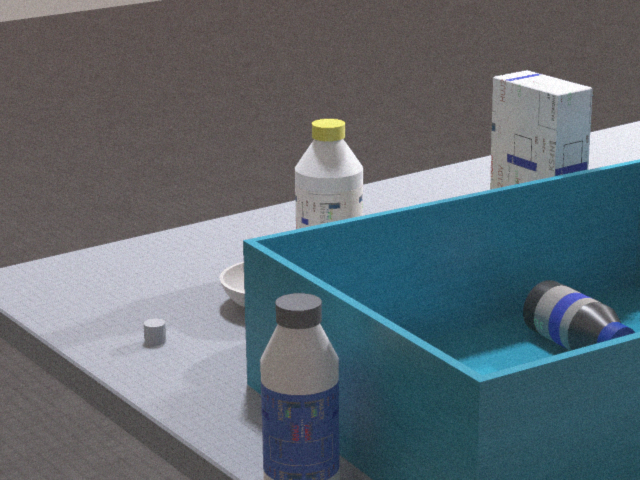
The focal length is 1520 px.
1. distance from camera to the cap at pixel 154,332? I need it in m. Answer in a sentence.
That's 1.26 m.
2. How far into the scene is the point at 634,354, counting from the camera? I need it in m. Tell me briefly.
About 0.97 m.
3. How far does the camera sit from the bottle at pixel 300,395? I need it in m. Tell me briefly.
About 0.98 m.
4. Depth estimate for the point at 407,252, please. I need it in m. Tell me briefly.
About 1.23 m from the camera.
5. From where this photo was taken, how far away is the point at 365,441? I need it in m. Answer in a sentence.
Its depth is about 1.04 m.
